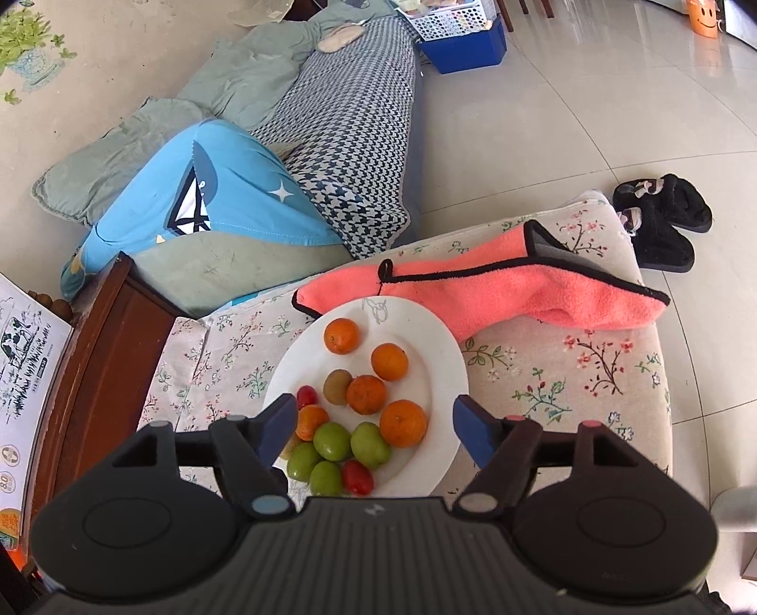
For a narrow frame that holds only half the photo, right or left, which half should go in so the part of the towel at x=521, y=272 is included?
right
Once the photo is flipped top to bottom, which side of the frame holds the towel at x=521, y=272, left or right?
right
